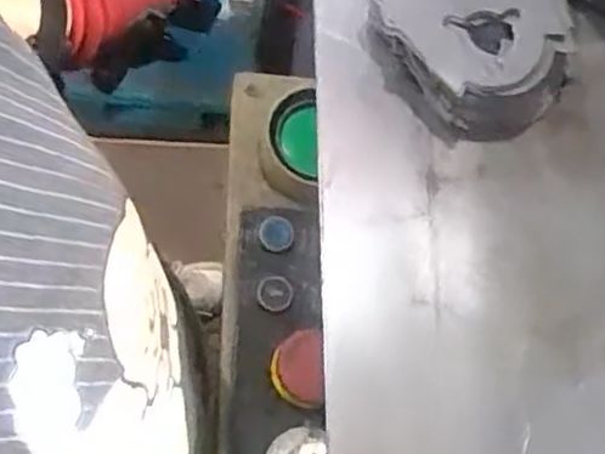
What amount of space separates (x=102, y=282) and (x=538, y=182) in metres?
0.404

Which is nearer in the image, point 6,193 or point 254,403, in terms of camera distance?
point 6,193

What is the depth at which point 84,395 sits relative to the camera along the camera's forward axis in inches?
10.85

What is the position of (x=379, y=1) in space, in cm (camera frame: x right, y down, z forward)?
(5.5, -16.4, 56.0)

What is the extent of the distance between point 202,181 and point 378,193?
34.92 inches

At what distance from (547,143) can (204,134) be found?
3.273 feet

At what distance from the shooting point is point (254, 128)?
2.201 feet

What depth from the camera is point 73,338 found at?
0.277 metres

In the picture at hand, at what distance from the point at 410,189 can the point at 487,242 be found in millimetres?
70

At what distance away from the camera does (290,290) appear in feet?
2.053

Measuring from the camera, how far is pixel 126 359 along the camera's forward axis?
306 mm

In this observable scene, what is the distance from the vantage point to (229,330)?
60.6 cm

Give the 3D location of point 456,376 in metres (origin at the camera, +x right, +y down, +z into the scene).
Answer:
(0.110, 0.109, 0.555)

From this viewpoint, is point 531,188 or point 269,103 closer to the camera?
point 531,188

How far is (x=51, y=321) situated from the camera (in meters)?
0.271

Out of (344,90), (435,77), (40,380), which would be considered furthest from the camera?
(344,90)

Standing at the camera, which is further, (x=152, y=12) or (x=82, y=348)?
(x=152, y=12)

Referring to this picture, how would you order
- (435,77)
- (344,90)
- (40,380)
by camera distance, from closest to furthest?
(40,380) < (435,77) < (344,90)

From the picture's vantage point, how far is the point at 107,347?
293mm

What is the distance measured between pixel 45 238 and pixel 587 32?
513 mm

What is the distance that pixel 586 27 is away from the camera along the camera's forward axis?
2.087ft

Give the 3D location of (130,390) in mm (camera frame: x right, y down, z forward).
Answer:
(-72, 68, 309)
